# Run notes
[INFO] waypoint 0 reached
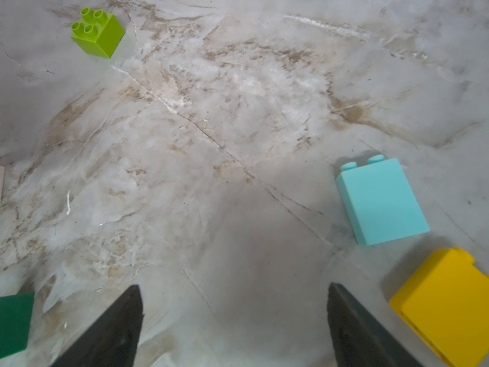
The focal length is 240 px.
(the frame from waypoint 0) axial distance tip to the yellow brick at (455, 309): 0.7 cm
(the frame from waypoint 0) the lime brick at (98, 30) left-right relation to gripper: Left
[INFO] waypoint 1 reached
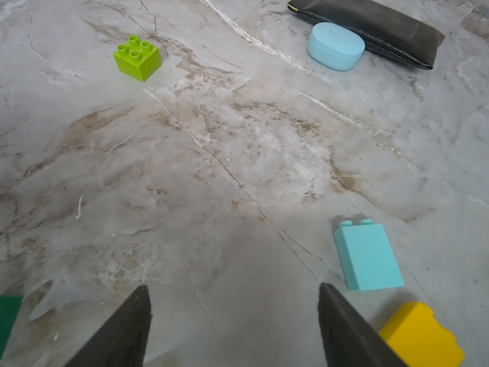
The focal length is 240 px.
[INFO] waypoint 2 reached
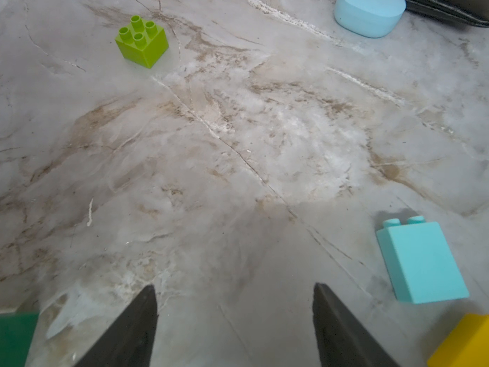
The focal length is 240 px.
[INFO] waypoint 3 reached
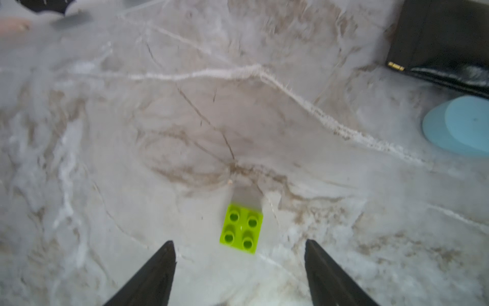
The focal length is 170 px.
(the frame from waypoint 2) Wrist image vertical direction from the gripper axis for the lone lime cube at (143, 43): Up
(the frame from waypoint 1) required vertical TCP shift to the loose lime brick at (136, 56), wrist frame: 7.1 cm up
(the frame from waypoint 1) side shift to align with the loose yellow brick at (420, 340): 10.9 cm right
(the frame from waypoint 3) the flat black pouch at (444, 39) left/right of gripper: Right
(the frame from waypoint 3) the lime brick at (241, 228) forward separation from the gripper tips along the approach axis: 4.1 cm
